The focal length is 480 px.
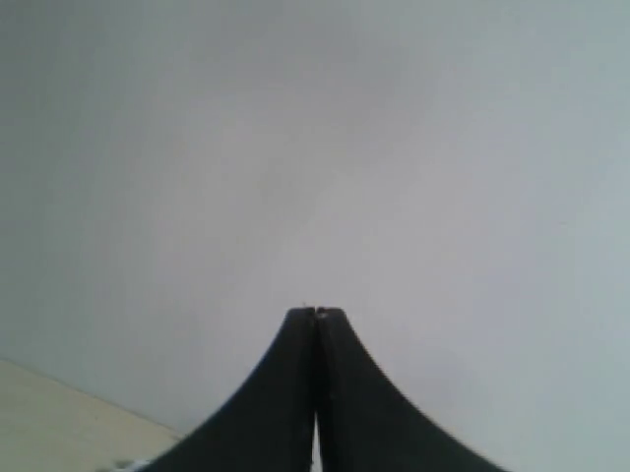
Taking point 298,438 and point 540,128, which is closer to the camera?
point 298,438

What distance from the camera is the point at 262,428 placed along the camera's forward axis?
0.223ft

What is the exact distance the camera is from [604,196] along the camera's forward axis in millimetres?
668

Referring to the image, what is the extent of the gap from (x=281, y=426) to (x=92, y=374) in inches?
26.51

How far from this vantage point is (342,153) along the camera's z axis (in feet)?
2.11

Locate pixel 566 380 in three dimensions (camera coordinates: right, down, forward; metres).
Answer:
(0.378, 0.248, 0.731)

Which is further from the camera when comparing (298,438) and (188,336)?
(188,336)

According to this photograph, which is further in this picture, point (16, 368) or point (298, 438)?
point (16, 368)

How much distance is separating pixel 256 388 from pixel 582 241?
71.5 cm

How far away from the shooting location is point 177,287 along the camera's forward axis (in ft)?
2.13

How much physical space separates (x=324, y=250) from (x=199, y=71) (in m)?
0.28

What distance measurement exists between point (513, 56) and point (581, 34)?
0.288ft

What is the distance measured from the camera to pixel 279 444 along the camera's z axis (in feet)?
0.21

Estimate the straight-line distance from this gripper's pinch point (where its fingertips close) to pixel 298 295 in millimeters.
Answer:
559

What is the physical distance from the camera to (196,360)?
0.67m

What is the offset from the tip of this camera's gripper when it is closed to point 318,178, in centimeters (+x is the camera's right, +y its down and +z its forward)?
(0.5, -8.0, 52.8)

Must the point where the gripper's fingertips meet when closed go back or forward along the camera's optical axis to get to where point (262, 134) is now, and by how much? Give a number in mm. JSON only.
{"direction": "forward", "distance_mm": 512}

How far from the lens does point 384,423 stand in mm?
70

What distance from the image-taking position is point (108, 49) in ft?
1.96

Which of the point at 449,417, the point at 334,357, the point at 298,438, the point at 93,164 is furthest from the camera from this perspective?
the point at 449,417

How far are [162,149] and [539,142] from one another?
1.610ft

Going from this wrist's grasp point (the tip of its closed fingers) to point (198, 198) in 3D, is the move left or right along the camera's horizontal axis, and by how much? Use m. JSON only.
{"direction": "left", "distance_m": 0.153}

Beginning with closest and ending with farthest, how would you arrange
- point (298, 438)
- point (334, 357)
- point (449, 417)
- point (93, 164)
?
point (298, 438) < point (334, 357) < point (93, 164) < point (449, 417)

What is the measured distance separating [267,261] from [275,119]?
0.19 metres

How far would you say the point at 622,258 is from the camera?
27.31 inches

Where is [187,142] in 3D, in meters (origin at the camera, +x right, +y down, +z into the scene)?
(-0.162, -0.093, 0.625)

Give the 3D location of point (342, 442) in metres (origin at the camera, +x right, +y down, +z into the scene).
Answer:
(0.004, 0.031, 0.066)
